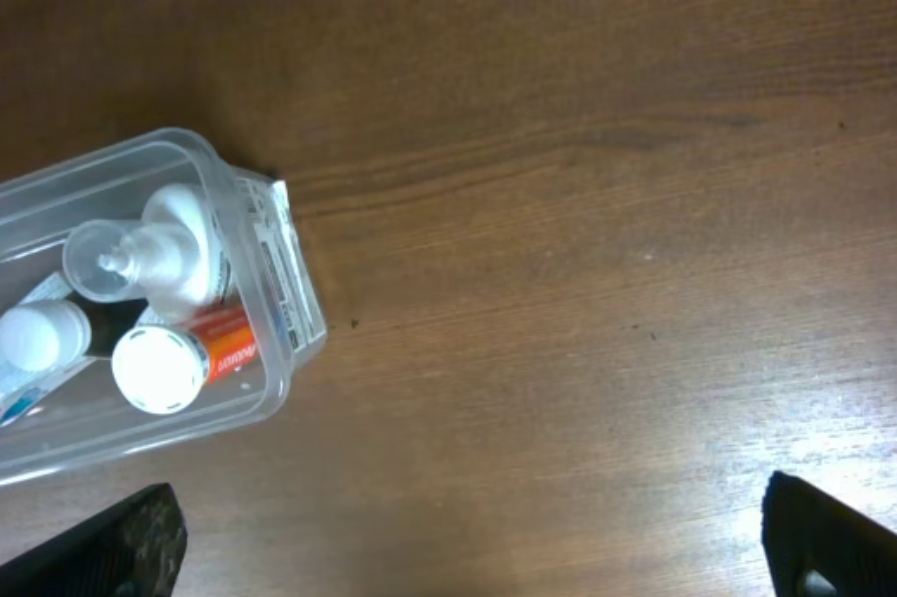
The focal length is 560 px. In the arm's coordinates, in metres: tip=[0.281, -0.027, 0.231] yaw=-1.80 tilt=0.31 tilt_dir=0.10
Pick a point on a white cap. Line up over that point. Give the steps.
White cap: pixel (45, 326)
Spot straight below the gripper: (495, 313)
Offset right in the picture ~ -0.189 m
Offset up in the picture ~ 0.007 m, ignoring height (the point only appears below the landing spot because of the viewpoint)
Picture right, in the arm's axes = (cos(yaw), sin(yaw)) = (cos(-1.80), sin(-1.80)) = (-0.227, -0.974)
Picture up, in the arm's axes = (-sin(yaw), cos(yaw)) = (0.974, -0.227)
Move = offset right * picture right + offset up * picture up = -0.189 * (-0.227, -0.974) + 0.007 * (0.974, -0.227) = (0.050, 0.182) m
New position = tip + move = (0.281, -0.027) + (0.050, 0.182) = (0.331, 0.155) m
Distance to move = sqrt(0.050**2 + 0.182**2) = 0.189 m
Already lined up (within 0.02 m)? 0.189 >= 0.02, so no
